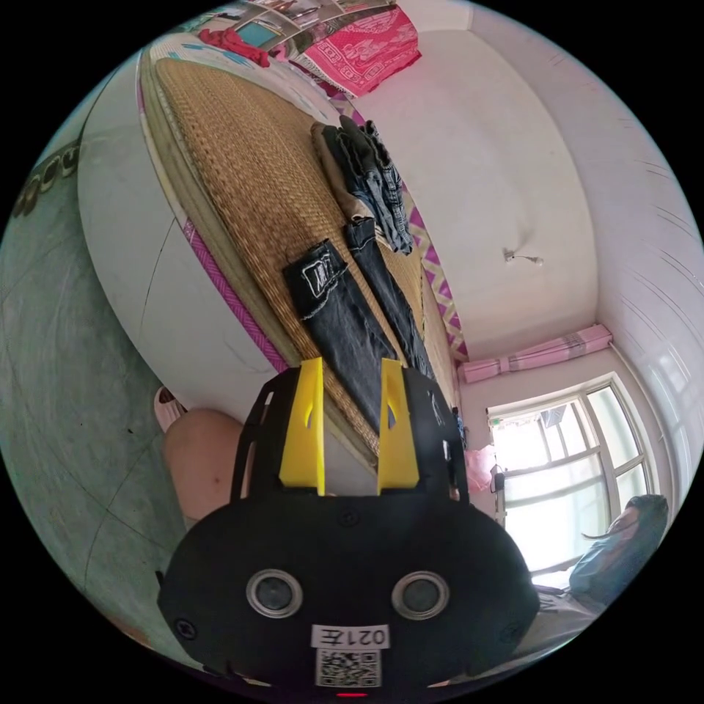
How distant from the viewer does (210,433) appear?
0.509m

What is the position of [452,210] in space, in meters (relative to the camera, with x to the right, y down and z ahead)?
(1.437, -2.151, 2.324)

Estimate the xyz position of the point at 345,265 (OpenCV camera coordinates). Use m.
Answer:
(-0.019, -0.230, 0.480)

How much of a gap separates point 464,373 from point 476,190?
10.271 ft

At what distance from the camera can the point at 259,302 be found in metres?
0.287

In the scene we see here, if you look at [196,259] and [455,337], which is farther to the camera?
[455,337]

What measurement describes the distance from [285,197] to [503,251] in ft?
11.363

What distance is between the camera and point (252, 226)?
0.874 ft

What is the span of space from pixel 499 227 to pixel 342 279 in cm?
331.0

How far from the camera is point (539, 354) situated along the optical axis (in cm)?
277.7

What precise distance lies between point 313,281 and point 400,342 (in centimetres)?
51.6

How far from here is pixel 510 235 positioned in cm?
223.1

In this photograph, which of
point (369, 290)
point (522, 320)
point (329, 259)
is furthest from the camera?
point (522, 320)

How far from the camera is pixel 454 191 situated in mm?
2142

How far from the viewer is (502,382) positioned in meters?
3.130

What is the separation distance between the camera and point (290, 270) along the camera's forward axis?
29.6 centimetres

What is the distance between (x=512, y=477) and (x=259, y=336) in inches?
139.04

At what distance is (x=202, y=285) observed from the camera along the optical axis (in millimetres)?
271

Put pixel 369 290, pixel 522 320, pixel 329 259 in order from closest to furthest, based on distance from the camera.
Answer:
pixel 329 259 < pixel 369 290 < pixel 522 320

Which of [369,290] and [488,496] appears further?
[488,496]

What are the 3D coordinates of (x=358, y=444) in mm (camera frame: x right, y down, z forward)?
(13, 194, 446)

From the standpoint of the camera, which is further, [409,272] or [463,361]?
[463,361]

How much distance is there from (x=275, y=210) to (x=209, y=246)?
16.5 centimetres
